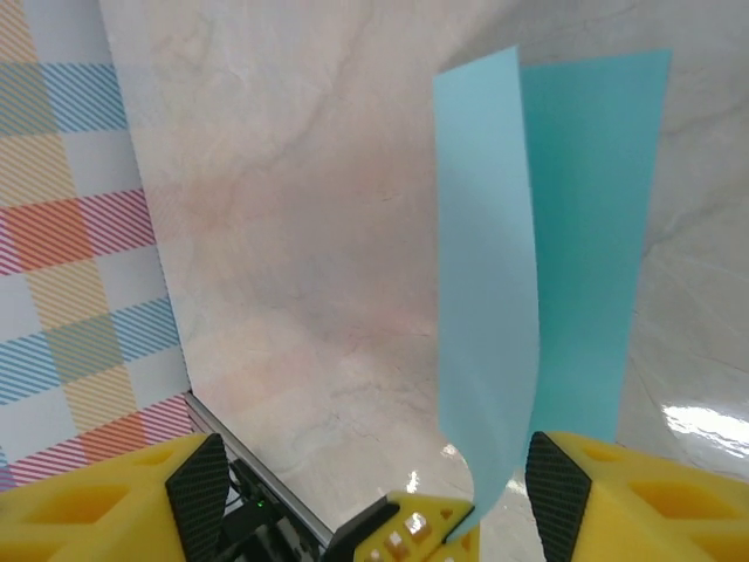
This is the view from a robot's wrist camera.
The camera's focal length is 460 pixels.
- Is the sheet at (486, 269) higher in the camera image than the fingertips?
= yes
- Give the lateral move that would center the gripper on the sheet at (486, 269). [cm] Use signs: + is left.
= -5.3
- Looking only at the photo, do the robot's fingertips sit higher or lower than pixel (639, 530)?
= higher
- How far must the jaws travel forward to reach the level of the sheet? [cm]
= 13.0
